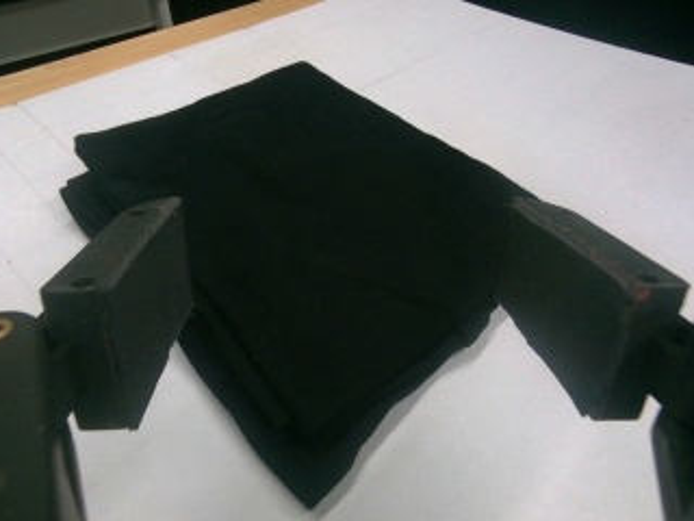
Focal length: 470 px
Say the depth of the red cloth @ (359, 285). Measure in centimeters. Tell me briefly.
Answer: I don't see a red cloth.
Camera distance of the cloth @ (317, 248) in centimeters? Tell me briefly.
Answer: It's about 19.3cm away.
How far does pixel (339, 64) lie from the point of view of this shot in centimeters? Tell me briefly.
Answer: I'd estimate 36.3cm.
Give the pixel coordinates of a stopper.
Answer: I don't see any stopper in this image.
